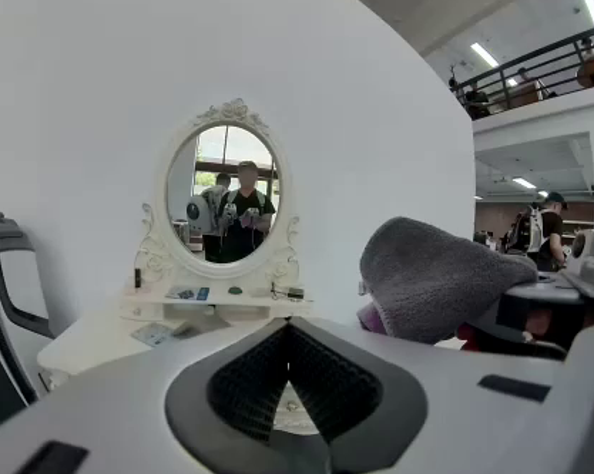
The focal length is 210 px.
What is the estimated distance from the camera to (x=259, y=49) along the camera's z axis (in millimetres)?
715

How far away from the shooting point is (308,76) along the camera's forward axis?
79.8cm

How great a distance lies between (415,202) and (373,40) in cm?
96.3

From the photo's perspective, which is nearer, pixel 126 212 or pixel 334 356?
pixel 334 356

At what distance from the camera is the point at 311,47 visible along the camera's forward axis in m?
0.79

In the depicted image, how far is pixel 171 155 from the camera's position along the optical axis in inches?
26.77

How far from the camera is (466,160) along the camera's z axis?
1256 mm

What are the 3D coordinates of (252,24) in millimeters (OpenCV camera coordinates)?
(-189, -945, 688)

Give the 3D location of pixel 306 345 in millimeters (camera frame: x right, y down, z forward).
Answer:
(5, 49, 93)

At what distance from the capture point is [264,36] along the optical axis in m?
0.71

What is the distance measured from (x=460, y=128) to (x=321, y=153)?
1.21 m

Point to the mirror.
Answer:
[228,192]

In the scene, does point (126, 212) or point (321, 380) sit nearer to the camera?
point (321, 380)

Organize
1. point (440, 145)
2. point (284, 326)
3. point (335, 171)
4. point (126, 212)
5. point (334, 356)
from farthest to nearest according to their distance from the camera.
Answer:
point (440, 145) > point (335, 171) > point (126, 212) > point (284, 326) > point (334, 356)

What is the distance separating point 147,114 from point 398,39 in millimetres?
1496

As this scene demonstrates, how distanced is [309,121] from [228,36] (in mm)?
529

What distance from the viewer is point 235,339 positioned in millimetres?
88

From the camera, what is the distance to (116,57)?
1.751 feet
